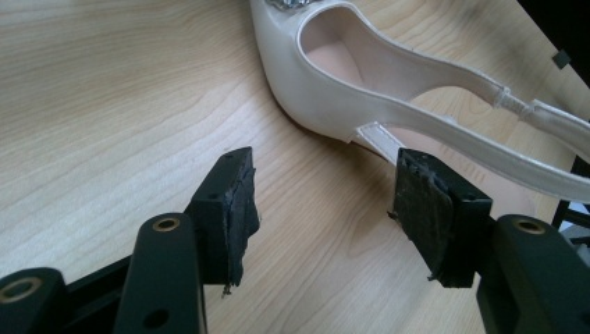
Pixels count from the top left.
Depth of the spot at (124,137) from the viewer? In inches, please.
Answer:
Around 6.0 inches.
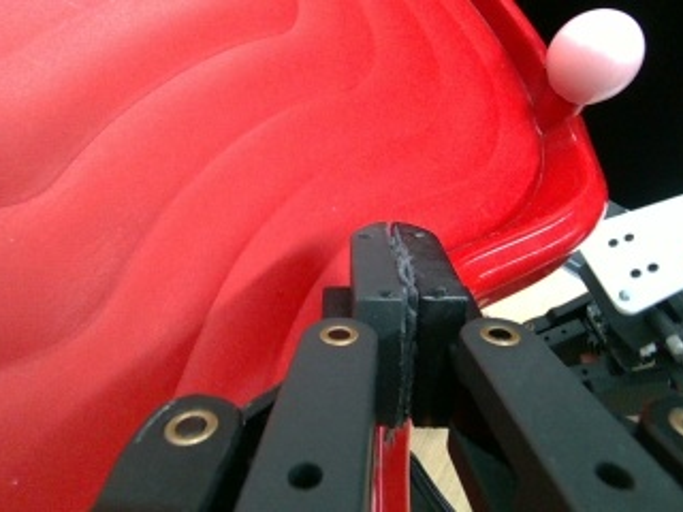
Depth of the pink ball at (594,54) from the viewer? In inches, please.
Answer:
Around 6.1 inches.
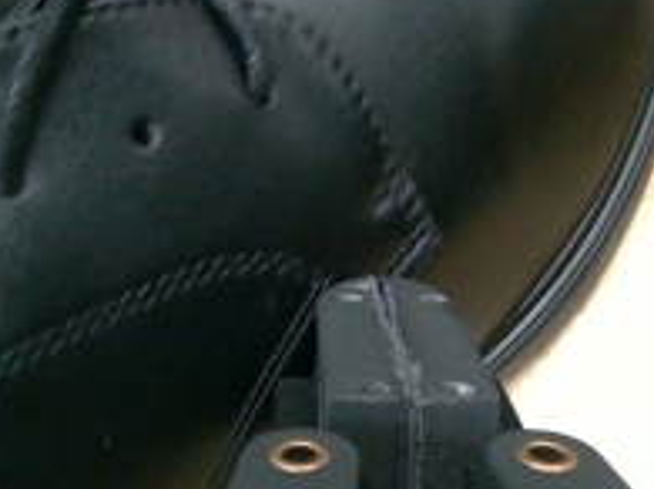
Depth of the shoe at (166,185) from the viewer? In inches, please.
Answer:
Around 3.3 inches.
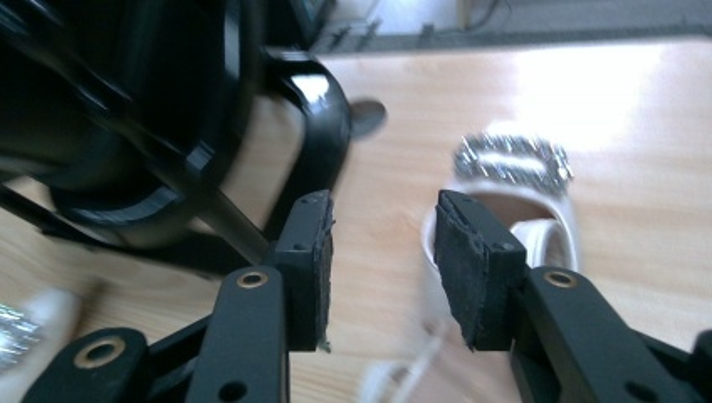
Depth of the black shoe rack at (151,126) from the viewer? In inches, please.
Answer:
Around 5.4 inches.
